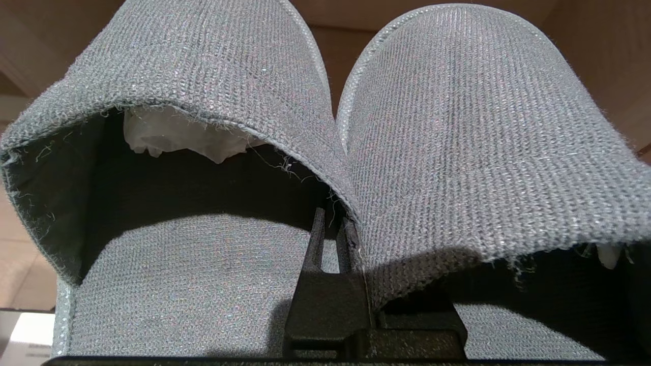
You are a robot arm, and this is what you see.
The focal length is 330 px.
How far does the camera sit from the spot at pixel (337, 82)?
0.899 m
